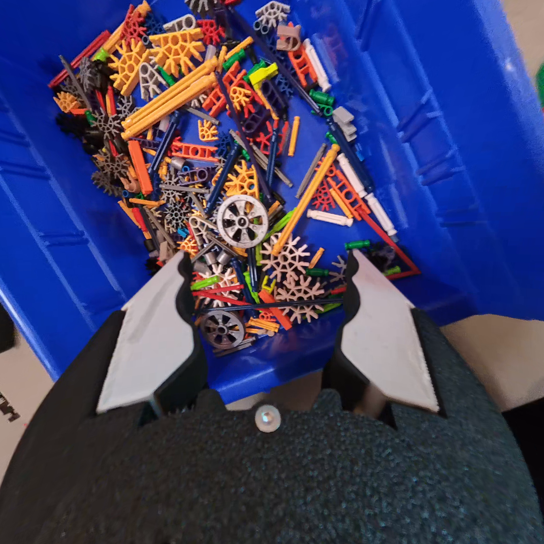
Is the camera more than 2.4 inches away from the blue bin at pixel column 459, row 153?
yes

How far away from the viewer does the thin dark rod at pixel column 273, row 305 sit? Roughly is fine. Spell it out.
seven inches

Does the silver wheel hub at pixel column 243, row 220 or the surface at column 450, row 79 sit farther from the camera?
the silver wheel hub at pixel column 243, row 220

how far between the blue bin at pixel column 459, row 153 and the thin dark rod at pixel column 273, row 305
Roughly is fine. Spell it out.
five inches

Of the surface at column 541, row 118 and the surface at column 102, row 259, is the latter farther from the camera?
yes

